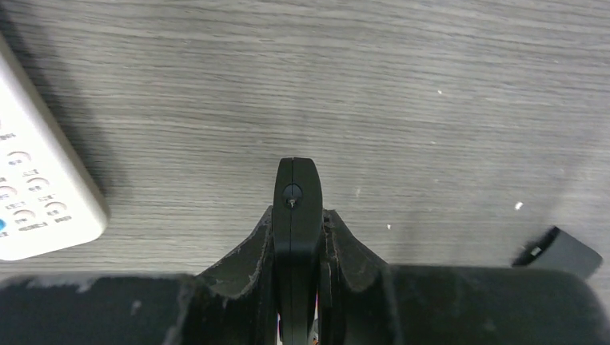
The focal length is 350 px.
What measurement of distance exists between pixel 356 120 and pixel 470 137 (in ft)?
0.203

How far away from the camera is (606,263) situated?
0.242 m

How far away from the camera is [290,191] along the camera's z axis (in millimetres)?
100

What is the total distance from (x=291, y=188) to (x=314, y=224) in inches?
0.52

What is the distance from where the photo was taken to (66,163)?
132 mm

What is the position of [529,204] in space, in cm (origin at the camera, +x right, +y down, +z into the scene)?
(13.5, 1.9, 20.3)

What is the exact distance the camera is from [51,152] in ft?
0.417

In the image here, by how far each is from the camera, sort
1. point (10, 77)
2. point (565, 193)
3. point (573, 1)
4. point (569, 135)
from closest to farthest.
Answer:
point (10, 77) < point (573, 1) < point (569, 135) < point (565, 193)

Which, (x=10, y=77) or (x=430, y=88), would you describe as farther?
(x=430, y=88)

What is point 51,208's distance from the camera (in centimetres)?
13.5

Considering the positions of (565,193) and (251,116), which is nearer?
(251,116)

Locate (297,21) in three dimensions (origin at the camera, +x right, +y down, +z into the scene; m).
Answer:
(-0.003, -0.060, 0.137)

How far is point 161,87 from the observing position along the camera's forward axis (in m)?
0.142

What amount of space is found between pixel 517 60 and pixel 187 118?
6.00 inches

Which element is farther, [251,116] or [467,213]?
[467,213]

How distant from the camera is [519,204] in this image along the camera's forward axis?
0.202m

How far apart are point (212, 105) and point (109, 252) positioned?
0.097 metres

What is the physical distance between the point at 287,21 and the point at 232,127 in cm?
5.0

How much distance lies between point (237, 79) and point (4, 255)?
0.121 m

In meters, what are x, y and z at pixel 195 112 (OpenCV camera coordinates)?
(-0.047, -0.026, 0.149)

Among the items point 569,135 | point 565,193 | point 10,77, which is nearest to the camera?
point 10,77

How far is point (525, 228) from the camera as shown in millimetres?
213

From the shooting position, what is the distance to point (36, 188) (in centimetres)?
13.1
